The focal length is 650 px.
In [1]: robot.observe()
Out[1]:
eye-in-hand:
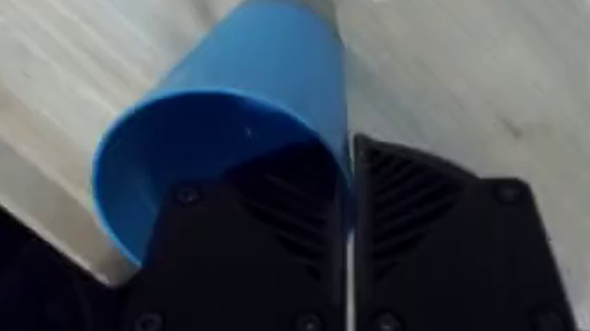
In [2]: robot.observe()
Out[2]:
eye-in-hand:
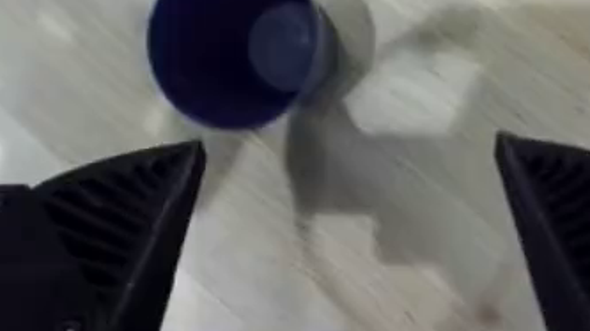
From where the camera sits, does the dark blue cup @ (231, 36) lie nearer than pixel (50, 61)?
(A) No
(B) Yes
B
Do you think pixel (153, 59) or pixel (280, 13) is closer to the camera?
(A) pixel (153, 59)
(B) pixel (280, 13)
A
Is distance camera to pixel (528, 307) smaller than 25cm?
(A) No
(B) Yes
A
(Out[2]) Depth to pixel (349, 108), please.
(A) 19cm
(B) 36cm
B
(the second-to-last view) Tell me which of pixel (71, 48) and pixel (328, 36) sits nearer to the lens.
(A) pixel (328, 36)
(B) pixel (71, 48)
A
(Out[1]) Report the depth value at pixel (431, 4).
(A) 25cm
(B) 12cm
A
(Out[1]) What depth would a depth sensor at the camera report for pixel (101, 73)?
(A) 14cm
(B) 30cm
B
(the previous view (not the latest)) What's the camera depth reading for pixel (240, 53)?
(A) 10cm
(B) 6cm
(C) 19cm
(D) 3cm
C
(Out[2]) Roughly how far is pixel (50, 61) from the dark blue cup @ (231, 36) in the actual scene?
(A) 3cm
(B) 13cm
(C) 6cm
B
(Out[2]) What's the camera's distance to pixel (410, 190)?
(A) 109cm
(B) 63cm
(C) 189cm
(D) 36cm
D
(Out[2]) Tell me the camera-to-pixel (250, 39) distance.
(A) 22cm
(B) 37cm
B
